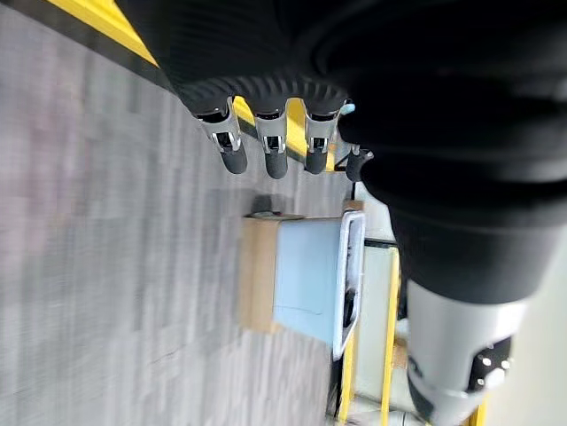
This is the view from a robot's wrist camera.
Q1. What's the depth to pixel x=174, y=35 (cm)?
A1. 6.5

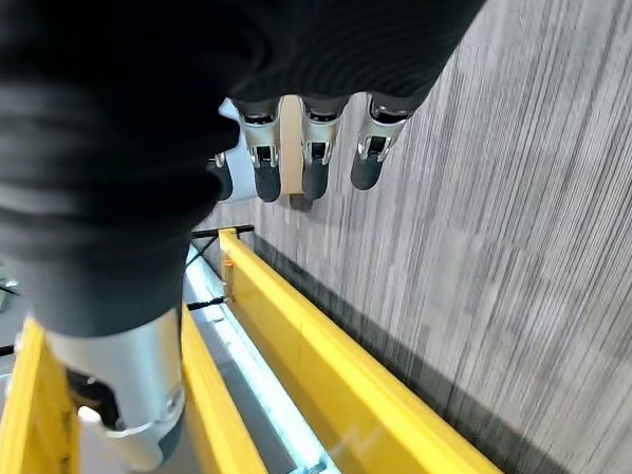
Q2. What's the depth to pixel x=507, y=361 (cm)?
A2. 58.5

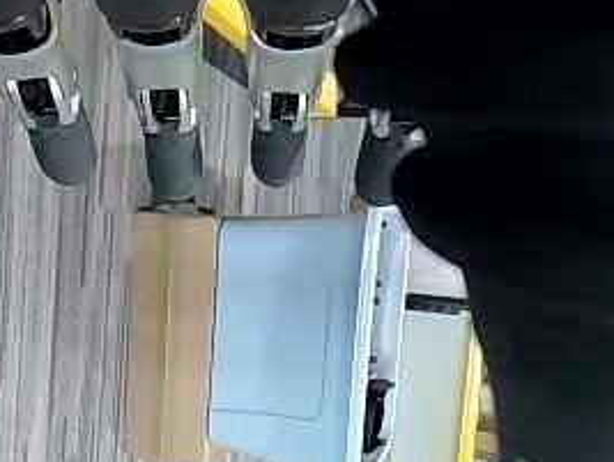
Q3. What's the depth to pixel x=79, y=260 (cm)?
A3. 93.9

